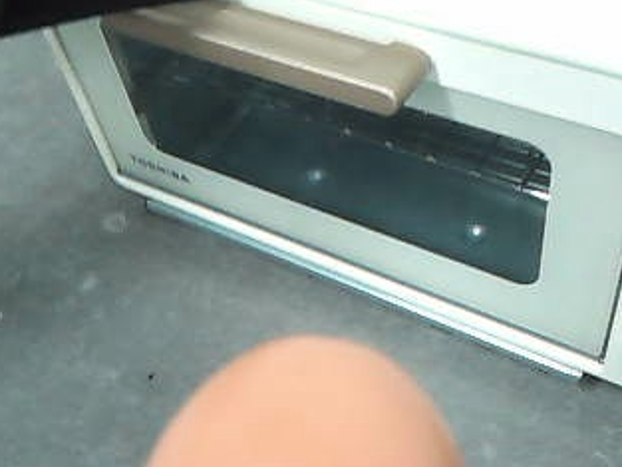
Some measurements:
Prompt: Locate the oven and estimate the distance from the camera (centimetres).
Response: (593,173), 32.9 cm

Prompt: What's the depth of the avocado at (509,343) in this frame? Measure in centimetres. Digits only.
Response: No avocado in view

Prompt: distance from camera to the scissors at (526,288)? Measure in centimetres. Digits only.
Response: Scissors not visible

